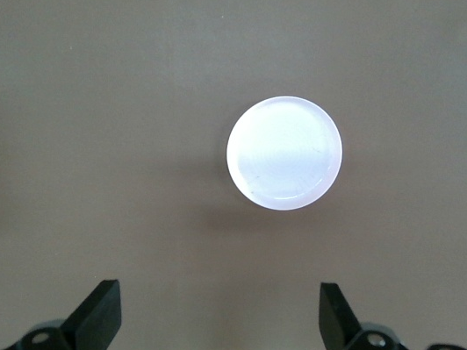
> how much do we shift the wrist sideways to center the fingers on the white plate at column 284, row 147
Give it in inches. Use a full sentence.
The arm's lateral step to align the jaws with the white plate is 3.1in to the right.
> What's the end-effector-frame vertical offset between the gripper's line and the white plate (inches)? Use a full sentence.
The up/down offset of the white plate from the tool axis, in the gripper's frame, is 1.8in up.
> What's the z-distance of the white plate from the camera (inches)? Use a full sentence.
The depth of the white plate is 21.8in.
